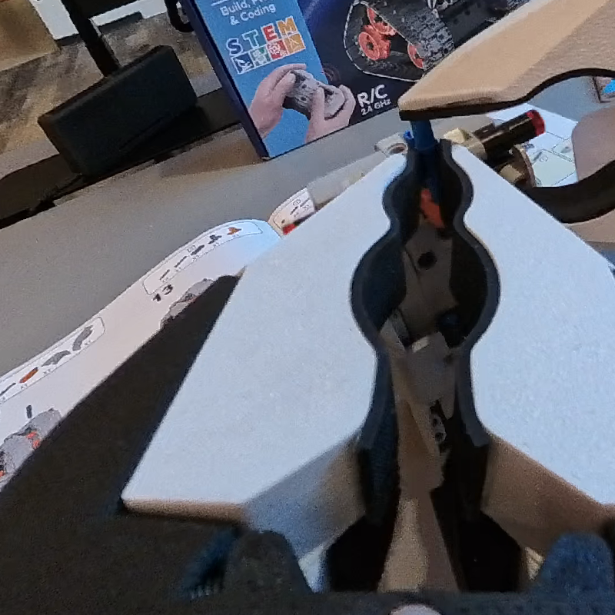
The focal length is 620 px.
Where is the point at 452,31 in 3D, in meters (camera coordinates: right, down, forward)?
(0.105, -0.201, 0.413)

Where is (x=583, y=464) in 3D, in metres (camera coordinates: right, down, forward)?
(0.031, 0.017, 0.066)

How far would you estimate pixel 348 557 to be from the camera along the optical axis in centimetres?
22.0

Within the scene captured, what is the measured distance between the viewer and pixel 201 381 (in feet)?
0.278

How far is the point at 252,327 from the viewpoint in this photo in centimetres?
9.1

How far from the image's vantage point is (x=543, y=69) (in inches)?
4.62

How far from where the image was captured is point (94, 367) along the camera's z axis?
0.344 m

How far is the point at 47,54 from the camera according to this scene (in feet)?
14.449

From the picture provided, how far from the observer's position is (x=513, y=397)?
0.244ft

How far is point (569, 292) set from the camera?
0.086m

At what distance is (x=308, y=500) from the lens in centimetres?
7.3

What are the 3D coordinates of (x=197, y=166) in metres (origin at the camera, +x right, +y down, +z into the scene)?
(-0.080, -0.112, 0.492)
